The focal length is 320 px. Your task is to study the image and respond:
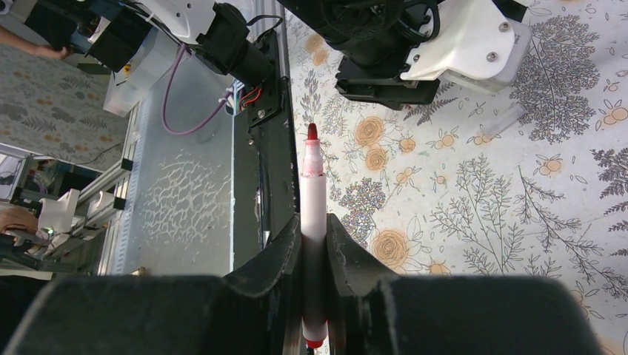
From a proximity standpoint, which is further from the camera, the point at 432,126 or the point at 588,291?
the point at 432,126

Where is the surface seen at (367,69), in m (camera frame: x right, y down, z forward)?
(0.043, -0.094, 0.269)

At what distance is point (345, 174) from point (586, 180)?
23.1cm

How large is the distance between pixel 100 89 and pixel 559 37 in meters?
2.659

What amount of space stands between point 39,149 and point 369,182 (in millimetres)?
2208

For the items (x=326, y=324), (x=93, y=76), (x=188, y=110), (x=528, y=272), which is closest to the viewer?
(x=326, y=324)

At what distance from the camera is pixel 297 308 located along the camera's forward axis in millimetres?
98

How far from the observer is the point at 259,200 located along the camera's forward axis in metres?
0.470

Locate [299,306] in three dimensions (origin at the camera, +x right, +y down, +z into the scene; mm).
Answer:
(-6, 42, 106)

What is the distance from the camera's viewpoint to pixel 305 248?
112mm

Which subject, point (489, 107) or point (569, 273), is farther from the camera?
point (489, 107)

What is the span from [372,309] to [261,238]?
0.412 metres

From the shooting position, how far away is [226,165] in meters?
0.548

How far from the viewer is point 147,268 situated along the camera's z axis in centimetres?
60.1

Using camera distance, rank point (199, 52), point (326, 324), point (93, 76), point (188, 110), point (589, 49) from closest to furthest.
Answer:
1. point (326, 324)
2. point (589, 49)
3. point (199, 52)
4. point (188, 110)
5. point (93, 76)

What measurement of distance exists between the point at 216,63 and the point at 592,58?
44.3cm

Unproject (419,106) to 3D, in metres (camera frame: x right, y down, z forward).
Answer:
(0.117, -0.085, 0.364)

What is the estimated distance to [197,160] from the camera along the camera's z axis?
613 mm

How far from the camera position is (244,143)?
539 mm

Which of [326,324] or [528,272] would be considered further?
[528,272]

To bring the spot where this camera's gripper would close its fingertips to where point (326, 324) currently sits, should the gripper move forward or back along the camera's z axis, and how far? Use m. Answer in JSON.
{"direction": "back", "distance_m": 0.033}

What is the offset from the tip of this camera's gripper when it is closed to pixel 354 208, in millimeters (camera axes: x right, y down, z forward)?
(44, 13, 224)

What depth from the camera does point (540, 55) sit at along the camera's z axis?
30.3cm

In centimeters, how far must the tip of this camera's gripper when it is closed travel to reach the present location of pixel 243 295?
10.8

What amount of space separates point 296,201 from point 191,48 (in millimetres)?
267

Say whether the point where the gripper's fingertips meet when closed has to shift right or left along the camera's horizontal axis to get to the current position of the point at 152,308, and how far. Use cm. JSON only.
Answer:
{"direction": "left", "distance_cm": 1.6}

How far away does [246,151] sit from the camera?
52.6cm
